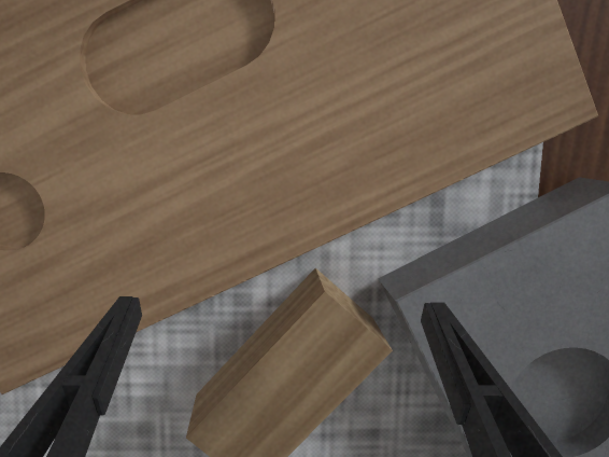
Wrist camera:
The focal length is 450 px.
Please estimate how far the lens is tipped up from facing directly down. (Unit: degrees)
14
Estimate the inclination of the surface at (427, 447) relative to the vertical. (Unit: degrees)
90
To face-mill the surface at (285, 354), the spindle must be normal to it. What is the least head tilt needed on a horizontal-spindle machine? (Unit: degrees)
90
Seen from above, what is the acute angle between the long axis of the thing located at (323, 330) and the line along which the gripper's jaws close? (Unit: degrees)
48
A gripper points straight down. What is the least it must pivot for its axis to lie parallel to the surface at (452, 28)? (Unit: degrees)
90
